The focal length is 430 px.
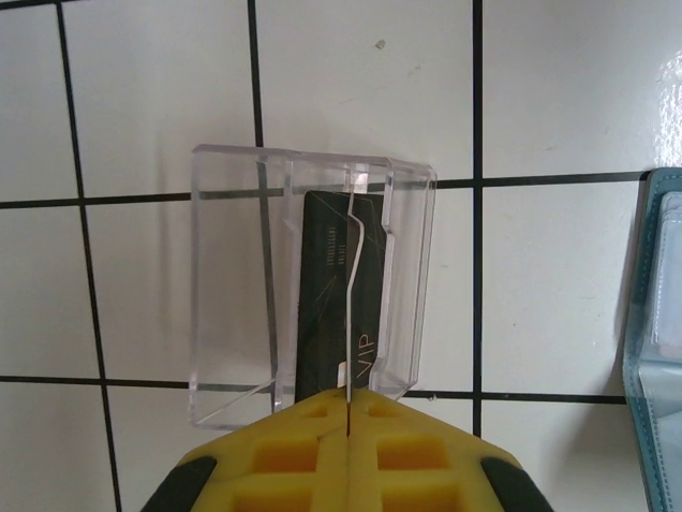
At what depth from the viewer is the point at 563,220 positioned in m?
0.18

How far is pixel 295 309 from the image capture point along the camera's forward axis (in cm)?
20.4

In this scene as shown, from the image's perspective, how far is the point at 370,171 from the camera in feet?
0.64

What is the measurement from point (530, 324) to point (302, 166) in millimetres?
128

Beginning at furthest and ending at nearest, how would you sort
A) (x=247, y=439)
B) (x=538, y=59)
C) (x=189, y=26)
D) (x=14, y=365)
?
1. (x=14, y=365)
2. (x=189, y=26)
3. (x=538, y=59)
4. (x=247, y=439)

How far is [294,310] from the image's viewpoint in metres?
0.20

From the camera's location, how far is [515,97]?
0.18 m

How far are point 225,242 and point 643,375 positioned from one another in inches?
7.86

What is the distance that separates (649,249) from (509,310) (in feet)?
0.20

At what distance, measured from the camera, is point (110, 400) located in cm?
23.5

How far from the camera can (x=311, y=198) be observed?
0.502ft

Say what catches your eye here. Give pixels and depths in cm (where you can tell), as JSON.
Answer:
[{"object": "clear tray", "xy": [227, 276]}, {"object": "dark card", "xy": [330, 288], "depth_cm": 16.4}, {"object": "thin pale card", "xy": [355, 308]}]

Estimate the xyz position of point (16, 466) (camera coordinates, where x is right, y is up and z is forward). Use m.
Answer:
(-0.195, -0.126, 0.252)

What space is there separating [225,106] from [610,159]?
174 mm

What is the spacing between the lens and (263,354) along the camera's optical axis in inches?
8.51

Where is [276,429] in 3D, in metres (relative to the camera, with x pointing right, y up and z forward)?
(-0.011, -0.030, 0.072)

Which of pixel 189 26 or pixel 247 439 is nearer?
pixel 247 439

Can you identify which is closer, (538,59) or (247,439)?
(247,439)
